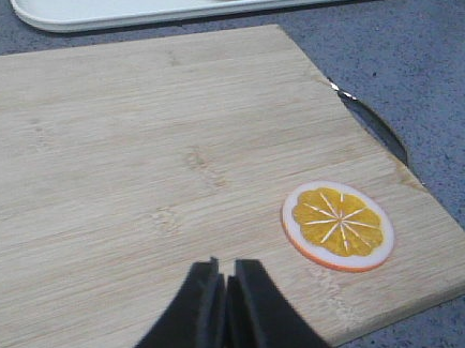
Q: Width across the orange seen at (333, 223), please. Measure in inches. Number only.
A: 2.3
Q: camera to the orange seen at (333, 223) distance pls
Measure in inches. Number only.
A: 10.6
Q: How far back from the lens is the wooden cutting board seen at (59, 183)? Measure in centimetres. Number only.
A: 27.0
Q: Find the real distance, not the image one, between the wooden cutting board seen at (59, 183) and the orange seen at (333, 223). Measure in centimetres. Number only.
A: 14.2
